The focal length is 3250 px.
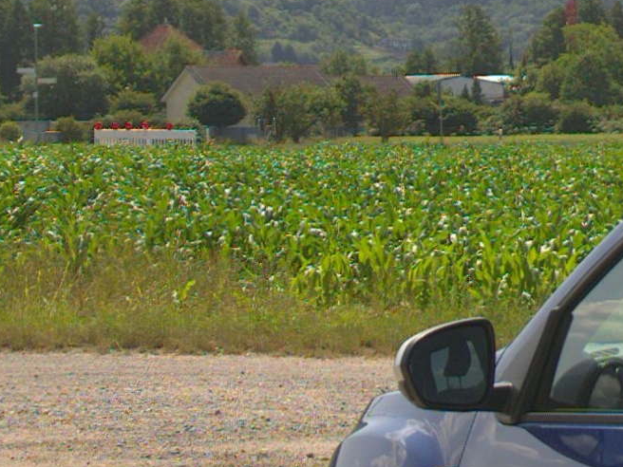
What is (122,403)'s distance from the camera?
57.0 feet

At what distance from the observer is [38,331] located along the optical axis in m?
20.8

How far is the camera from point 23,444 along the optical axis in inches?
611

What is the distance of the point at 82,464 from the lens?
14.6 metres

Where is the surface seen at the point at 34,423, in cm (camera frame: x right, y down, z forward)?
(-140, 95, 1653)

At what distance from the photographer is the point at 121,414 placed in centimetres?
1693

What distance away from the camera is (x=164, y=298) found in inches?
877

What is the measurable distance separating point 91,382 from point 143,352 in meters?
1.83

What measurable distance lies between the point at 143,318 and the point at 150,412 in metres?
4.09

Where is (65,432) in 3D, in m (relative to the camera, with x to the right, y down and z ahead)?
(-1.21, 0.97, 16.04)

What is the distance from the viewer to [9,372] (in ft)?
63.1

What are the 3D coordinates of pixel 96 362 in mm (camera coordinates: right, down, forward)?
(-1305, 777, 19876)

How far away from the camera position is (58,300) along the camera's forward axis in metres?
23.2

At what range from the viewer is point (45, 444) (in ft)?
50.9
